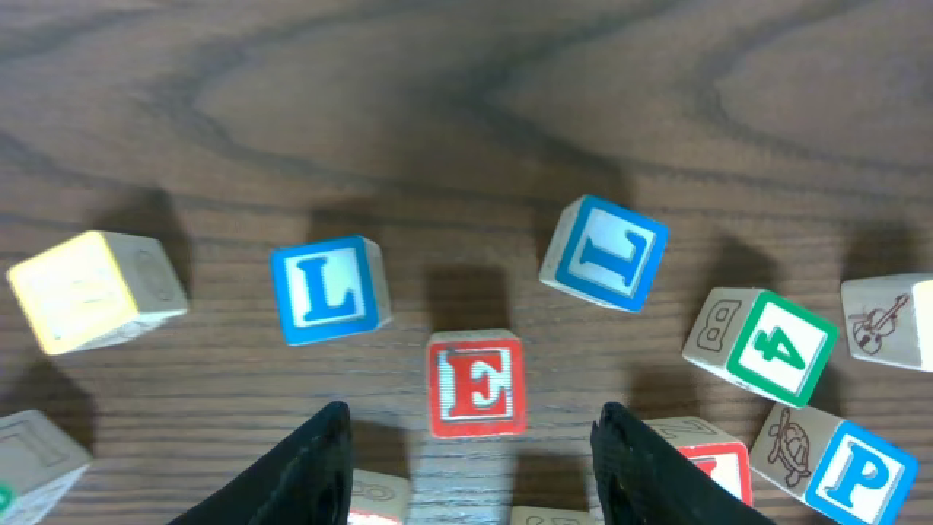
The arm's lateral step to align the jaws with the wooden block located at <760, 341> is 9.4 cm to the right.
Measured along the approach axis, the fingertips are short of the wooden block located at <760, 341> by 5.4 cm.
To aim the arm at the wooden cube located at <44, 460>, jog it 14.1 cm to the left and 5.6 cm down.
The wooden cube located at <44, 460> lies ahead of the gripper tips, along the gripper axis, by 4.1 cm.
